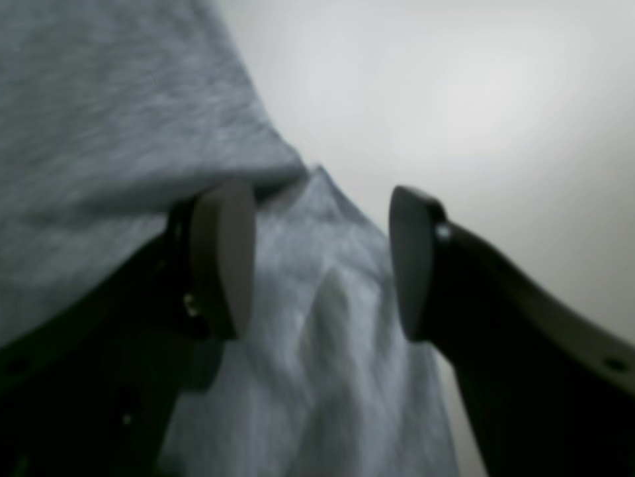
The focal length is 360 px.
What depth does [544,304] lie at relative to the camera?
0.065 meters

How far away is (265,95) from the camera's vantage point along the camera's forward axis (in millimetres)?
163

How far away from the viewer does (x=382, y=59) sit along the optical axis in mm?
175

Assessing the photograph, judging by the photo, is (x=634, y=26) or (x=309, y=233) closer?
(x=309, y=233)

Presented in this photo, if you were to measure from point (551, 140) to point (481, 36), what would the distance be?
66 mm

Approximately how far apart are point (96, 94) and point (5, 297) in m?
0.088

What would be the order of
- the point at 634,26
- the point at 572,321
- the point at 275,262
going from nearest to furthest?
the point at 572,321
the point at 275,262
the point at 634,26

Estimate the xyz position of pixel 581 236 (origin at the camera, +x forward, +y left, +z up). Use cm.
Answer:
(19.0, -14.0, 0.1)

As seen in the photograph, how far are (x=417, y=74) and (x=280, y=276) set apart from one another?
11.8cm

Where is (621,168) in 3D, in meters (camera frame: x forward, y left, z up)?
(0.198, -0.169, 0.039)

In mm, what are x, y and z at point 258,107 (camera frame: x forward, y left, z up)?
(162, 26, 58)

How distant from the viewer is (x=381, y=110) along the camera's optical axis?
172 mm

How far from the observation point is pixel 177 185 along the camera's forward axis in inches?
5.96

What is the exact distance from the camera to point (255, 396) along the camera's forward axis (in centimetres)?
15.2

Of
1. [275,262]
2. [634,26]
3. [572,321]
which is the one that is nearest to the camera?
[572,321]

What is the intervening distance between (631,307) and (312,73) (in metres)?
0.208

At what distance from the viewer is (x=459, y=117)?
7.07 inches

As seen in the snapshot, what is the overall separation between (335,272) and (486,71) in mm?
131

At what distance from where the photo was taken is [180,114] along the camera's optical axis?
0.156 metres

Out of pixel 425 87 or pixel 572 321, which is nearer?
pixel 572 321

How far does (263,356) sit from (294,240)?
50mm

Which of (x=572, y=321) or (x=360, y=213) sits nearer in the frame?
(x=572, y=321)

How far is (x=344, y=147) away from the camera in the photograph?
0.545 feet
